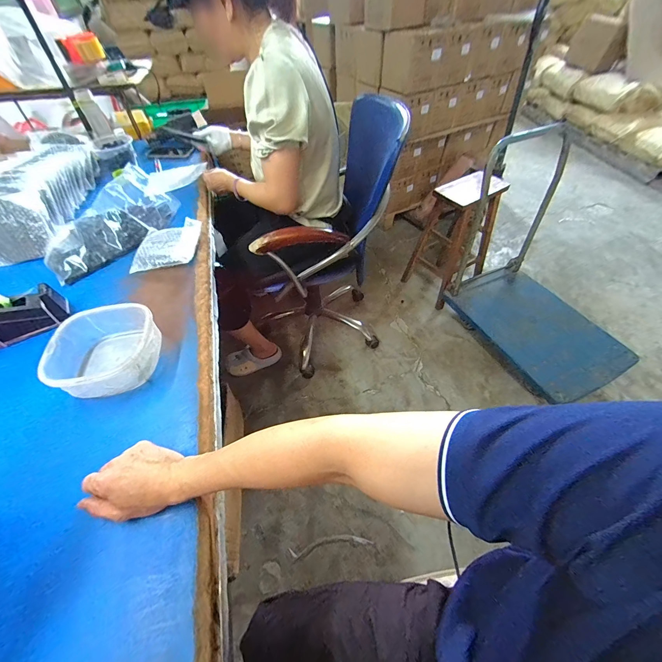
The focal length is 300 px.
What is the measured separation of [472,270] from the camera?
1.648 metres

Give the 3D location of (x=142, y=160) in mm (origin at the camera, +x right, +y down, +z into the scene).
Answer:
(-726, -657, 1156)

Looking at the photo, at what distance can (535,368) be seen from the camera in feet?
3.889

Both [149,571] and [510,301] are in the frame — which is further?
[510,301]

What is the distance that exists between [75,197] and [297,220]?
678mm

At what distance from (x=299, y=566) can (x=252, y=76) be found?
135.1 cm

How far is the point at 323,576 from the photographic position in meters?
0.936

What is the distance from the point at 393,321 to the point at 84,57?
1.680 metres

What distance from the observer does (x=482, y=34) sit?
172.0cm

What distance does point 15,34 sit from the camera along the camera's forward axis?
45.01 inches

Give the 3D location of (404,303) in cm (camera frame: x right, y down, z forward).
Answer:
(39.2, -14.4, 160.4)

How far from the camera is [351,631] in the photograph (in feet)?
1.587

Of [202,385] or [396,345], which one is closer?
[202,385]

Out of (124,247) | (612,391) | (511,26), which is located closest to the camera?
(124,247)

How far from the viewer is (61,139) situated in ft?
3.187

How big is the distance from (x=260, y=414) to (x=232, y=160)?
1.172m

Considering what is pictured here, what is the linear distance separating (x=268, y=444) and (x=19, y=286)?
2.635ft

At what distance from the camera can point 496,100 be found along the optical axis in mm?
2156

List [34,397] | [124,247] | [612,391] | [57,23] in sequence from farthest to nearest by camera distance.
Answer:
[57,23] → [612,391] → [124,247] → [34,397]

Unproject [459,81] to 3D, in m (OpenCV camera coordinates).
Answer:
(0.773, -1.493, 1.800)

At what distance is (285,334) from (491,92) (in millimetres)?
2217

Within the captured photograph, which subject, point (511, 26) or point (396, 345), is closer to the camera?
point (396, 345)

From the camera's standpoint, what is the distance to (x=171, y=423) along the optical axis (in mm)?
505
